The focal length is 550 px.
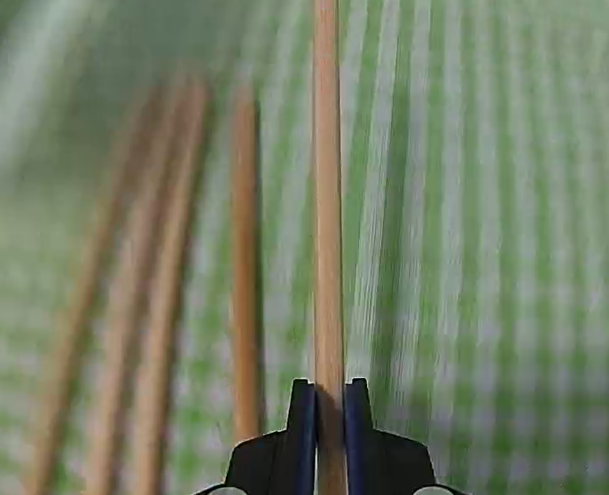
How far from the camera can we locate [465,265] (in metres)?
0.170

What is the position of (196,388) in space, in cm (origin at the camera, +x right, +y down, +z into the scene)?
(-3.2, 4.1, 15.5)

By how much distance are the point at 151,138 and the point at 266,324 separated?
0.079 meters

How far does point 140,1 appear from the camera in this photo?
0.708 feet

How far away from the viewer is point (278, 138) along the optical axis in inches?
7.38

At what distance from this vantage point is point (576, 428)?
0.490ft

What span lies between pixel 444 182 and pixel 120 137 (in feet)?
0.381

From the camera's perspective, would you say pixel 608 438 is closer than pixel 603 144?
Yes

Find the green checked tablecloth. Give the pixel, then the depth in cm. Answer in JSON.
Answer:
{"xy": [600, 199], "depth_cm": 17.9}

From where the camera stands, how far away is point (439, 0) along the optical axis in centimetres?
21.5

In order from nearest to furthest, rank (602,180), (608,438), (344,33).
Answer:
(608,438) → (602,180) → (344,33)

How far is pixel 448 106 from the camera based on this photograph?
19.3cm

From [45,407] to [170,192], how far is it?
81mm

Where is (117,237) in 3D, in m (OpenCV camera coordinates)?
(-0.062, -0.003, 0.173)

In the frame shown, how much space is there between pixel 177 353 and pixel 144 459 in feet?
0.111

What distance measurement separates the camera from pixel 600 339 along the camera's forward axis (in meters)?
0.160

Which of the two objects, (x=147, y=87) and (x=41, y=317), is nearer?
(x=41, y=317)

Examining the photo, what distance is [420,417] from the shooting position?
0.499ft
